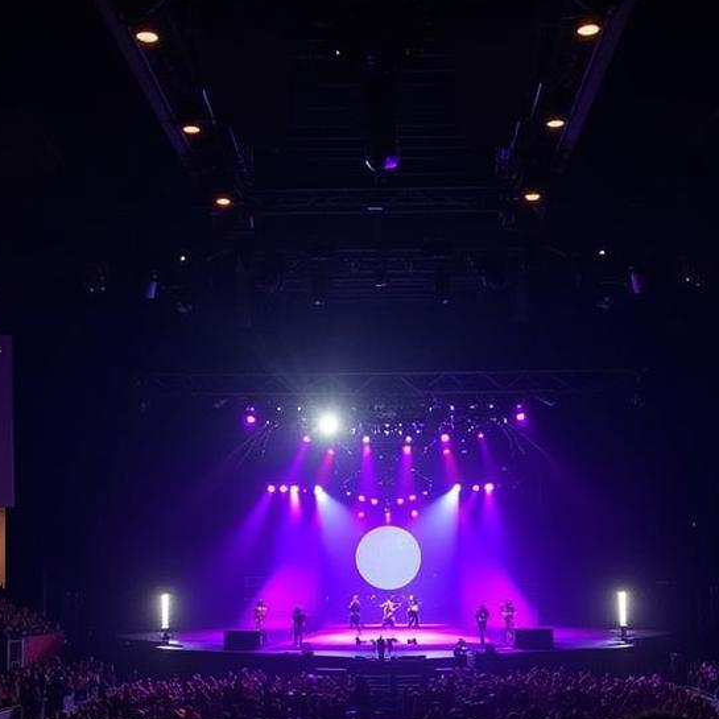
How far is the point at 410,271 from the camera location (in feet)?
85.2

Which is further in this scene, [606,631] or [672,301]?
[606,631]

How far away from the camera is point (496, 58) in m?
17.2

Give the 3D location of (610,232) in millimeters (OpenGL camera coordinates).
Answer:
(5683, 2851, -25816)

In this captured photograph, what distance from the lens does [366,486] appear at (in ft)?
125

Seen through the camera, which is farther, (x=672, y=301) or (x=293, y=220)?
(x=672, y=301)

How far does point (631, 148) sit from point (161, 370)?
13686 mm

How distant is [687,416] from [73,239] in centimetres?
1803

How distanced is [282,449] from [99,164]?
15812mm

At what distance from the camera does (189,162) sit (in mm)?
18000

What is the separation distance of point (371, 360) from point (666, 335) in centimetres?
804

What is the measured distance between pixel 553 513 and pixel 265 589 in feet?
32.8

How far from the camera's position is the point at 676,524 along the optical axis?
33.8m

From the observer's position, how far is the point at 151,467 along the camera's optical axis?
3478 centimetres

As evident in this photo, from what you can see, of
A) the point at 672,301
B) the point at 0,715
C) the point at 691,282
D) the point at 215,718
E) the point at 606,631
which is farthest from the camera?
the point at 606,631

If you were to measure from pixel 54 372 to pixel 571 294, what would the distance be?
15543 millimetres

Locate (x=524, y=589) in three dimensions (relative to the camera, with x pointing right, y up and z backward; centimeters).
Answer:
(550, -765, -3703)

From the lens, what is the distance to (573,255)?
76.6ft

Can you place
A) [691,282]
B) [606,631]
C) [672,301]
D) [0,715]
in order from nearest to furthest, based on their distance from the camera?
[0,715] → [691,282] → [672,301] → [606,631]

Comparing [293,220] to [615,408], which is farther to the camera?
[615,408]

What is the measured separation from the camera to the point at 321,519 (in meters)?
38.5

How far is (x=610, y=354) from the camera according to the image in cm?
2939

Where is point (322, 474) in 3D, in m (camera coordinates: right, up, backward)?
(-1.25, -3.90, -37.97)
